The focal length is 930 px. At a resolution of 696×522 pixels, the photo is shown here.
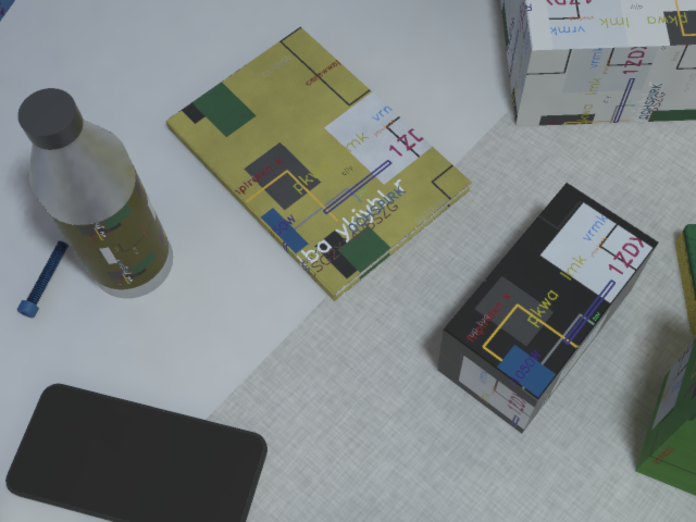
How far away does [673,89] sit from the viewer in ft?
2.109

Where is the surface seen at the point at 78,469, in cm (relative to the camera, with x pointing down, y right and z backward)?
(12.8, -16.5, -57.6)

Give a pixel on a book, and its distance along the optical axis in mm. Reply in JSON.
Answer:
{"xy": [319, 161], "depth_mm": 662}

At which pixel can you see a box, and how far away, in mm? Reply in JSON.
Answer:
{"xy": [543, 306], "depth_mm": 540}

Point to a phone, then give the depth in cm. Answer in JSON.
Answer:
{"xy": [134, 461], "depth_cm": 57.7}

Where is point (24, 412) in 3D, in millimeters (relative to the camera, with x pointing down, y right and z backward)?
(97, -207, -604)

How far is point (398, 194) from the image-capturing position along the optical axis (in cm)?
64.8

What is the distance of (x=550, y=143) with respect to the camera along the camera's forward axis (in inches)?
26.55

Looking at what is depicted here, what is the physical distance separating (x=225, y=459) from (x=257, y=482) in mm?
24

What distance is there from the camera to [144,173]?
67.9 cm

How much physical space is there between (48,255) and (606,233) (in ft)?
1.235

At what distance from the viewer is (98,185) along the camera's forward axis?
52.0 centimetres

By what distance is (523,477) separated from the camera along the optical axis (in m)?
0.570

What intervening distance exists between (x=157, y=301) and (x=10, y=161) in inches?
6.43

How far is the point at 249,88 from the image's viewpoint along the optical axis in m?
0.692

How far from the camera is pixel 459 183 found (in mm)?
650

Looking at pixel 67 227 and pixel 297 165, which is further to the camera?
pixel 297 165

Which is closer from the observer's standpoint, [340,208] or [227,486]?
[227,486]

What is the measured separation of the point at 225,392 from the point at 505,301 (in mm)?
192

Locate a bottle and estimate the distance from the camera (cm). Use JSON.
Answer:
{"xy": [95, 196], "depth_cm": 52.3}
